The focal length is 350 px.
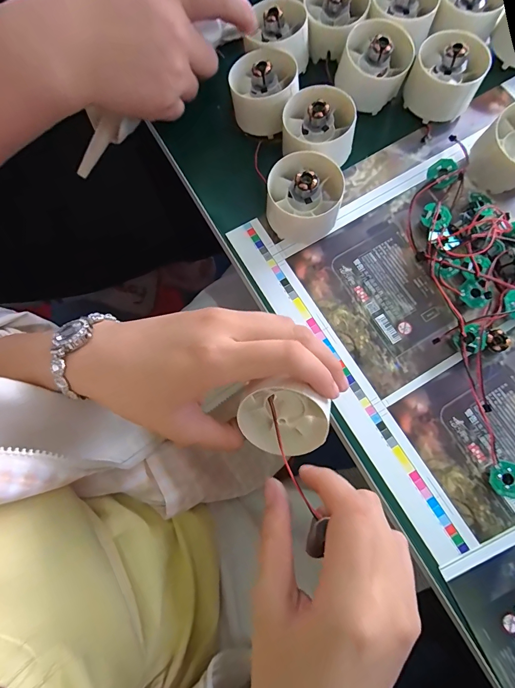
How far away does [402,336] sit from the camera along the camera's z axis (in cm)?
24.9

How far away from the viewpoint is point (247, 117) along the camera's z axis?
0.898 ft

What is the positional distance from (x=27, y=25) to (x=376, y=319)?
278mm

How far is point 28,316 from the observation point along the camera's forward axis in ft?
0.990

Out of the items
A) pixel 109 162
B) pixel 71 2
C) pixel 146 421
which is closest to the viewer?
pixel 146 421

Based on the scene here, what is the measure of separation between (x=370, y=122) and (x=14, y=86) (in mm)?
256

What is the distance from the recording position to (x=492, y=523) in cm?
21.7

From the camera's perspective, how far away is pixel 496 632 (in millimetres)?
202

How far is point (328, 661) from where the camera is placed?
0.137 m

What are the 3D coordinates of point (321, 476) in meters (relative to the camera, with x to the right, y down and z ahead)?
(0.032, 0.065, 0.174)

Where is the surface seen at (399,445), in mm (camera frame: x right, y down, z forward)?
(92, 66, 230)

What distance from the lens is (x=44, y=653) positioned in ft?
0.577

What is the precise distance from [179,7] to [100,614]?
1.252ft

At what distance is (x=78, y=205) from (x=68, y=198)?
1.7 centimetres

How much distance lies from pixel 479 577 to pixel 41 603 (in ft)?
0.811

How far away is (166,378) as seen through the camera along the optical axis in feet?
0.591

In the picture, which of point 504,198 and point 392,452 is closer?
point 392,452

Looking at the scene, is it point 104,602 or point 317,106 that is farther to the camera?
point 317,106

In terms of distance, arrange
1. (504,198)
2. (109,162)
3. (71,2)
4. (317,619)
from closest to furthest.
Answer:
(317,619), (71,2), (504,198), (109,162)

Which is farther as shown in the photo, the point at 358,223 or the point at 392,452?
the point at 358,223

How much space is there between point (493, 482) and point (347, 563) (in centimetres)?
12.3

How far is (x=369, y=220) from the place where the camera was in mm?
272

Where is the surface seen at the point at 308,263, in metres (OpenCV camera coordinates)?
(0.038, -0.060, 0.265)
